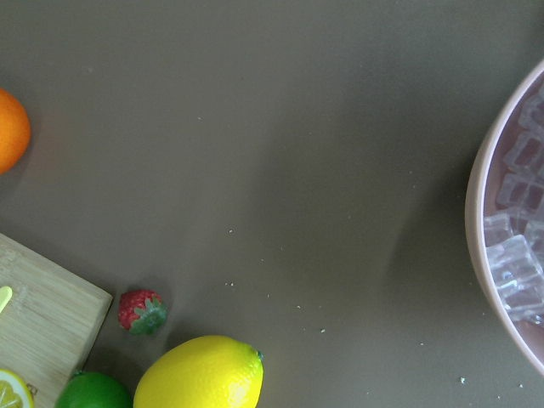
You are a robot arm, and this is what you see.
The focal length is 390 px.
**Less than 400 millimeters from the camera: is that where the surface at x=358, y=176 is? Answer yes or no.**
yes

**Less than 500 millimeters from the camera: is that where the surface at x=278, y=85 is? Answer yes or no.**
yes

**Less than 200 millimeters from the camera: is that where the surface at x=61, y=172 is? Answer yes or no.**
no

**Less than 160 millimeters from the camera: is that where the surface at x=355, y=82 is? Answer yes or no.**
no

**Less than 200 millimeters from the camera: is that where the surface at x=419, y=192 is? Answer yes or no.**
no

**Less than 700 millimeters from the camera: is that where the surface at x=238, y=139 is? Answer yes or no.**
yes

